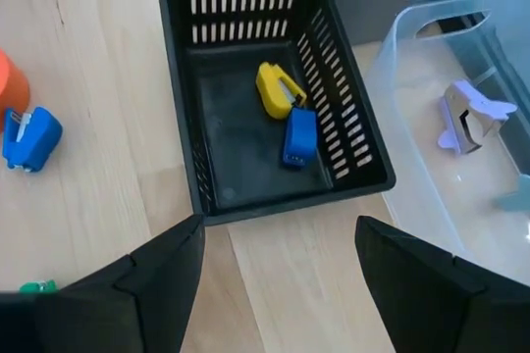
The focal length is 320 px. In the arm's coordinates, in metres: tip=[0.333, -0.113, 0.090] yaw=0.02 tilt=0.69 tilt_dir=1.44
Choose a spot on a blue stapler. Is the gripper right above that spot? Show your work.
Blue stapler: pixel (33, 130)
Spot straight below the gripper: (250, 254)
Offset right in the picture ≈ -0.136 m
Offset up in the picture ≈ 0.069 m
Picture right, in the arm's axes = (cos(yaw), sin(yaw)) = (cos(0.02), sin(0.02)) = (1.000, 0.020)
Picture up, in the arm's axes = (-sin(yaw), cos(yaw)) = (-0.020, 1.000)
Move = offset right × picture right + offset up × picture up = -0.136 × (1.000, 0.020) + 0.069 × (-0.020, 1.000) = (-0.137, 0.066) m
Goal = tip + move = (0.333, -0.113) + (-0.137, 0.066) = (0.196, -0.047) m
Distance to move = √((-0.137)² + 0.066²) = 0.152 m
Lined up (within 0.02 m)? 0.152 ≥ 0.02, so no
